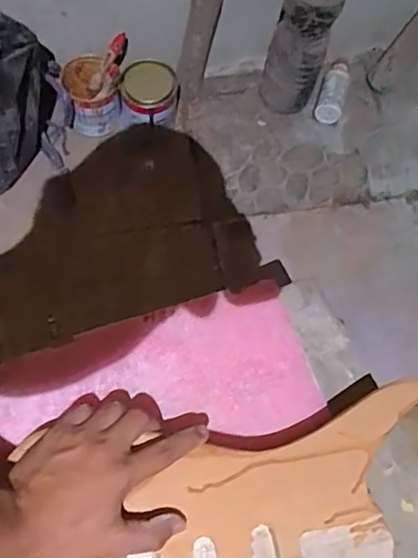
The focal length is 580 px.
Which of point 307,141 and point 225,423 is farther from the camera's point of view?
point 307,141

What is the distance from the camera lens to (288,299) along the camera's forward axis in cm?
58.8

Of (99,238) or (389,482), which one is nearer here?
(389,482)

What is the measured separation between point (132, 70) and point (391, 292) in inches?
24.39

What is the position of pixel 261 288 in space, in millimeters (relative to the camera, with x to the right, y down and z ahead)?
(53, 10, 589)

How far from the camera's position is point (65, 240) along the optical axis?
105.1 centimetres

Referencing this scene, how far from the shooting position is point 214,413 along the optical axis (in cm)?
53.8

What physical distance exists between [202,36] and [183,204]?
0.289m

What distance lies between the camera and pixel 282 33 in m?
1.073

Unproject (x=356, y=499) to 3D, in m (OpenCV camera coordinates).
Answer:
(0.119, 0.179, 0.472)

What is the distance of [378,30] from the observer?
121.1 centimetres

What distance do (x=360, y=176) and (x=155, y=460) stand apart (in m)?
0.848

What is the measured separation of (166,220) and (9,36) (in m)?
0.396

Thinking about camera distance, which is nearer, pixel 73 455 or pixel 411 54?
pixel 73 455

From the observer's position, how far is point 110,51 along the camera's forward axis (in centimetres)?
105.6

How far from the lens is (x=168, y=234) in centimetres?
108.4

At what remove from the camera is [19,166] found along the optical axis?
1.049m

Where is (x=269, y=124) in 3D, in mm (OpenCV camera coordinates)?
(119, -307, 1189)

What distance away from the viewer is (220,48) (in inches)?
46.70

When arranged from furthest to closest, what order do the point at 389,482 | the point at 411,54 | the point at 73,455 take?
the point at 411,54 → the point at 389,482 → the point at 73,455

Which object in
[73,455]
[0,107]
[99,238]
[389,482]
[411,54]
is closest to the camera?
[73,455]

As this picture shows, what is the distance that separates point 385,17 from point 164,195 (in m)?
0.560

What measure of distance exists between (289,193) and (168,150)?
9.72 inches
